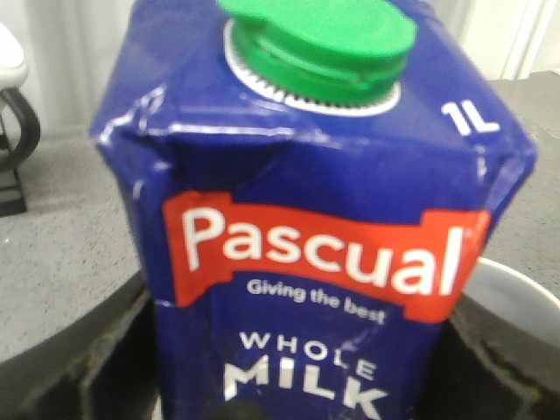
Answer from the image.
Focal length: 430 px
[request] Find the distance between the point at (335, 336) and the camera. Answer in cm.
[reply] 7.5
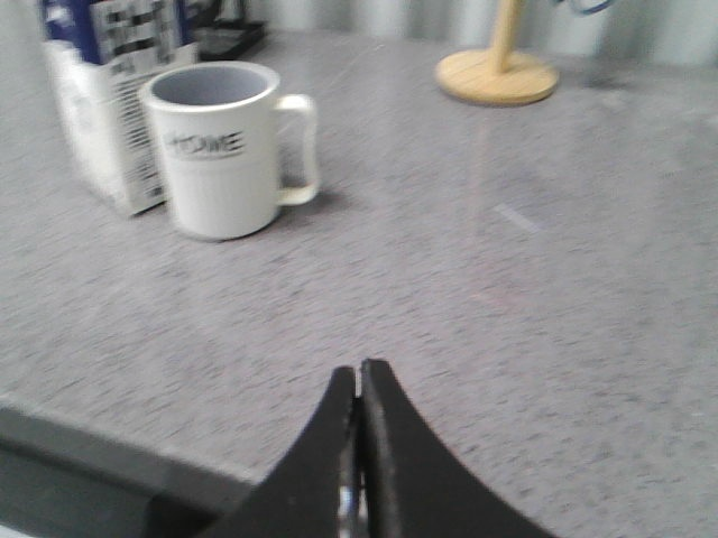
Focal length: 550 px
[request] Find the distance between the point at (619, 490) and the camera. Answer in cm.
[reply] 23.8
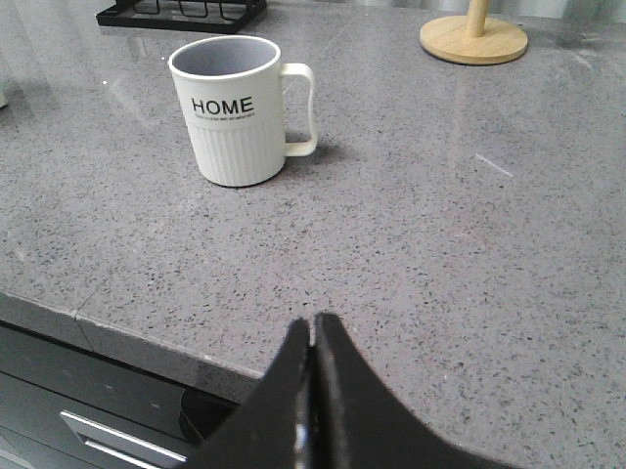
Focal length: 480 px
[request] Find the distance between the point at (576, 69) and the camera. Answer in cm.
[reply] 53.3
